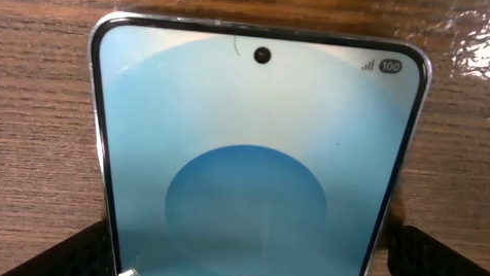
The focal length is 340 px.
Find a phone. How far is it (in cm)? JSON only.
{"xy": [255, 115], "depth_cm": 7.4}
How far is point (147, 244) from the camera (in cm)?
8.8
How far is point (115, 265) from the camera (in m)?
0.092
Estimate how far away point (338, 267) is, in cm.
9.4
